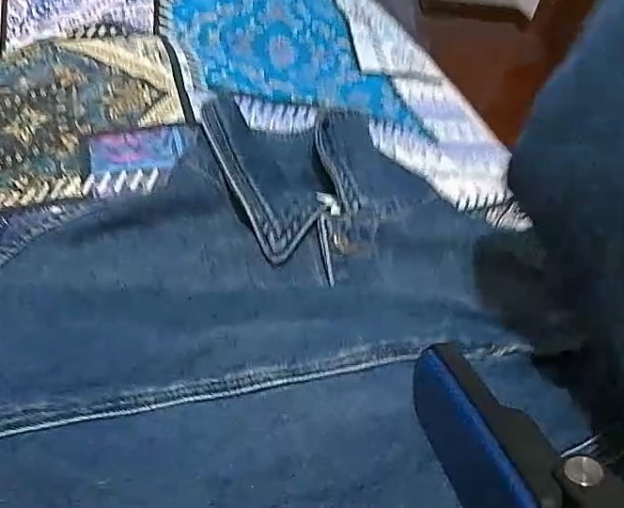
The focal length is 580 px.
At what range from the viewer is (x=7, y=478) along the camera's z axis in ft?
0.634

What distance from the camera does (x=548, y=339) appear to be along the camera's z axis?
34.9cm

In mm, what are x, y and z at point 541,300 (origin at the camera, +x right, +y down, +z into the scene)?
(159, 34, 375)

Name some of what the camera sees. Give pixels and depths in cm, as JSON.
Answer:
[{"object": "patchwork quilt", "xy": [87, 2], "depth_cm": 50.0}, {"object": "blue denim jacket", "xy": [200, 388], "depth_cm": 24.8}]

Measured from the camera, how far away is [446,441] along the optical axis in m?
0.104

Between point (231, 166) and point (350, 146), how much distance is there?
0.281 feet

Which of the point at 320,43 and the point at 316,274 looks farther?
the point at 320,43

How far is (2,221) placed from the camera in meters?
0.305

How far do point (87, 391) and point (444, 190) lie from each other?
1.083ft

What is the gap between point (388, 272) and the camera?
13.76 inches

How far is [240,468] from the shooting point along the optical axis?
217mm

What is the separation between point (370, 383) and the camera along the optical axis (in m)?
0.270

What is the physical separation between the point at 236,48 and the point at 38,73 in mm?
203

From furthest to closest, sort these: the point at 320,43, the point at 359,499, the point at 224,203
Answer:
1. the point at 320,43
2. the point at 224,203
3. the point at 359,499

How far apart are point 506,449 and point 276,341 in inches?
7.93

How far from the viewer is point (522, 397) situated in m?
0.303

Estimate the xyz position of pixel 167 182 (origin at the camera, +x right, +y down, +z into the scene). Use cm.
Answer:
(-8.1, -4.0, 31.9)

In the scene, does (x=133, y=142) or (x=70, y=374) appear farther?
(x=133, y=142)
